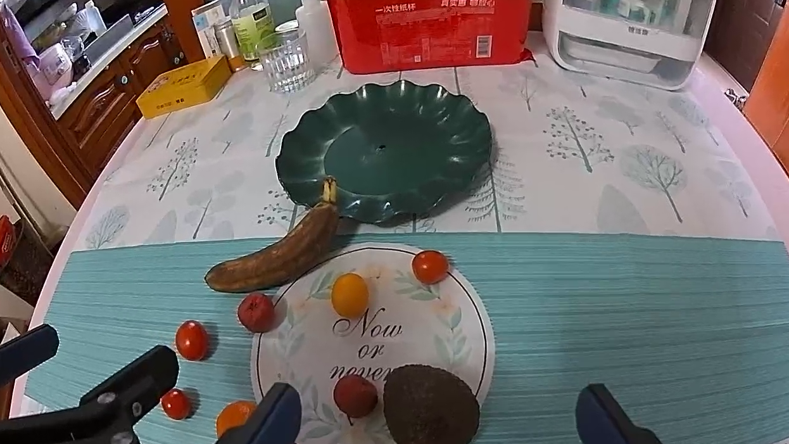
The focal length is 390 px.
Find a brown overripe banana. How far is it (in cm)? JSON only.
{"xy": [273, 266], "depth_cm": 31.7}
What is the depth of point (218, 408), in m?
0.279
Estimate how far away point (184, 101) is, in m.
0.535
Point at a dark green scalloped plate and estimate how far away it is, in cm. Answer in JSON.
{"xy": [399, 146], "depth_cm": 42.3}
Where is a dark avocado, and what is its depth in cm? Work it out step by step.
Position in the image: (431, 409)
Opposite edges: (384, 413), (479, 413)
Apparent span = 479 - 384 = 95 px
Physical span ≈ 6.1 cm
Depth = focal length · physical span / apparent span = 390 · 6.1 / 95 = 25.0 cm
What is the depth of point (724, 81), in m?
1.874
